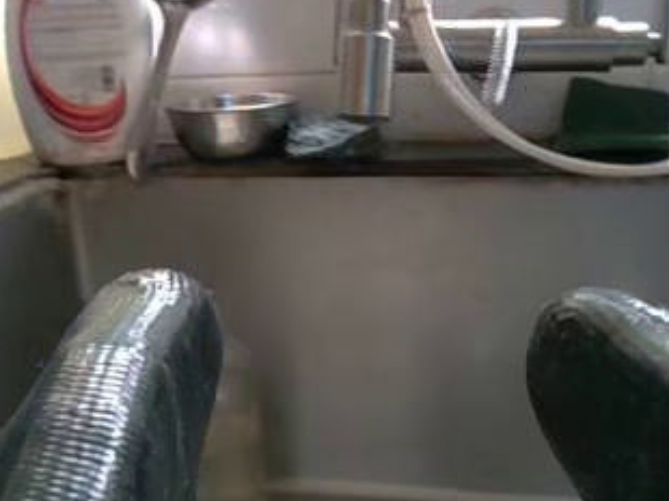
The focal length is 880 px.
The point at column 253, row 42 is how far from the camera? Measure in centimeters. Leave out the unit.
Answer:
57.8
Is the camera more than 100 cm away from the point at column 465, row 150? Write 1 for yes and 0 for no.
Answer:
0
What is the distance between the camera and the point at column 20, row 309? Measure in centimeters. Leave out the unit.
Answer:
50.9
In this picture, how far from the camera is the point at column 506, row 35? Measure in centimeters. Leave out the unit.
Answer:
47.1
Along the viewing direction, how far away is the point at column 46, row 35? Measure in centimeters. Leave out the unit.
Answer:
54.0
